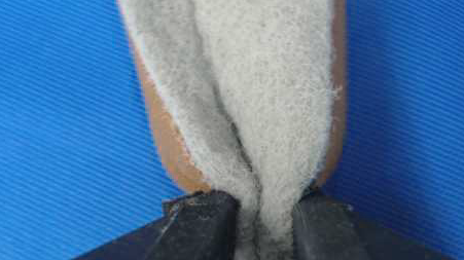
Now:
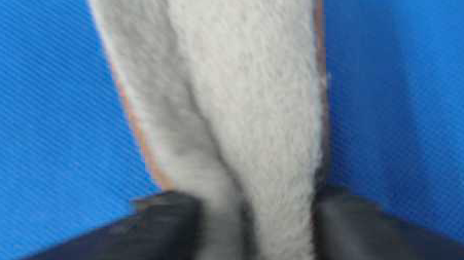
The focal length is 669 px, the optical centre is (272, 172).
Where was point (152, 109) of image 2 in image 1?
moved
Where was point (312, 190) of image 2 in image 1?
moved
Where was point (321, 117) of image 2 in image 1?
moved
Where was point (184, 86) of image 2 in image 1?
moved
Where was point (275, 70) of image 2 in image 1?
moved
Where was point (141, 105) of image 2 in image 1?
moved
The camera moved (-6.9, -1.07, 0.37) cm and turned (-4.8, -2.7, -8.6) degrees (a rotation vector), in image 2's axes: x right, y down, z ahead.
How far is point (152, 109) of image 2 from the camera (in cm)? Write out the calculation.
Same point in image 1: it moved, so can't triangulate
Estimated depth ~ 15.6 cm
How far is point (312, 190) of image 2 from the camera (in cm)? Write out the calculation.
Same point in image 1: it moved, so can't triangulate
Estimated depth ~ 14.9 cm
